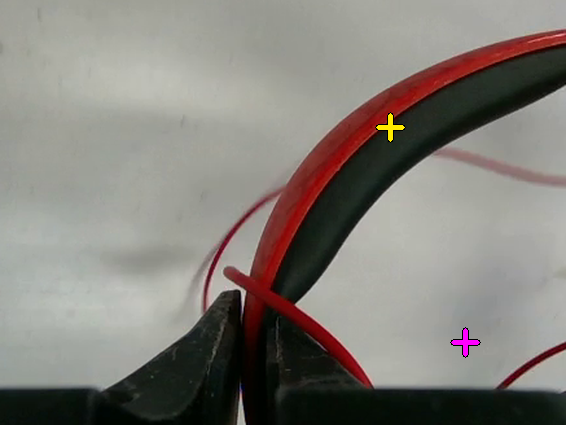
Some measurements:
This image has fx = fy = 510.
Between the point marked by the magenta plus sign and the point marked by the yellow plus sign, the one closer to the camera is the point marked by the yellow plus sign.
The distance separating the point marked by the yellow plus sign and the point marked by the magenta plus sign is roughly 397mm.
